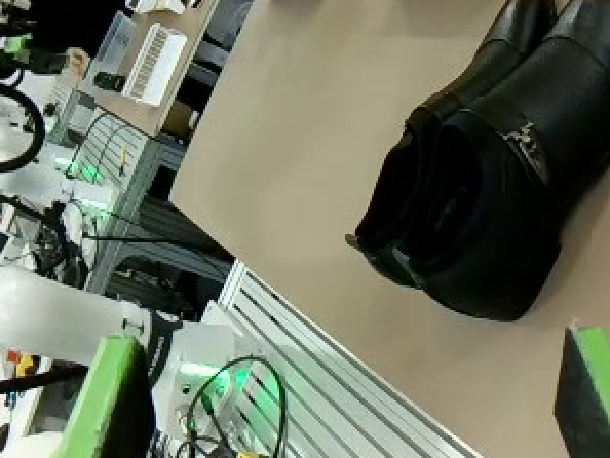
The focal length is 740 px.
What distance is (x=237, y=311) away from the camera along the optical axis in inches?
48.52

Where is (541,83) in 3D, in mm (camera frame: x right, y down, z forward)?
(164, -99, 492)

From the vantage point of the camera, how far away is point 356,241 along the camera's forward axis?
58.1 cm

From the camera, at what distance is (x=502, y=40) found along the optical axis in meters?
0.570

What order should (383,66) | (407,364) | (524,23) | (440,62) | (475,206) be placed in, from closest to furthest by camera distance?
(475,206)
(524,23)
(407,364)
(440,62)
(383,66)

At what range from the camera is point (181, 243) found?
7.534ft

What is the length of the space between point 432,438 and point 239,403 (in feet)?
1.379

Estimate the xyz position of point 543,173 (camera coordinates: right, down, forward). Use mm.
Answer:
(156, -35, 472)

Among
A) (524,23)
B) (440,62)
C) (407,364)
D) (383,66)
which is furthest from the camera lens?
(383,66)

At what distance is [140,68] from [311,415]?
160.7 cm

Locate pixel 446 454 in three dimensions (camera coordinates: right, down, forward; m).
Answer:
(0.141, 0.232, 0.729)

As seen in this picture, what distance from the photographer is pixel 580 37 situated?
49.5 cm

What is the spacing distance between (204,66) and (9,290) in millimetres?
1387

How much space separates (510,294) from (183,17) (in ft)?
6.193

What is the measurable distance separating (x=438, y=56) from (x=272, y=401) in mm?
559

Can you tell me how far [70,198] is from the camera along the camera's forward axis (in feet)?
7.292

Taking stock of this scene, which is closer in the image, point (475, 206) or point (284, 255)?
point (475, 206)

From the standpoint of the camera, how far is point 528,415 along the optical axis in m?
0.488

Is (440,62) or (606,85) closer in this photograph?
(606,85)

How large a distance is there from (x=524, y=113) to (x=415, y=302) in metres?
0.211

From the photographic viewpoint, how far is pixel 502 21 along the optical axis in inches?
22.91

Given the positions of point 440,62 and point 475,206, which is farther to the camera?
point 440,62

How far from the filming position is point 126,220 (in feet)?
7.144
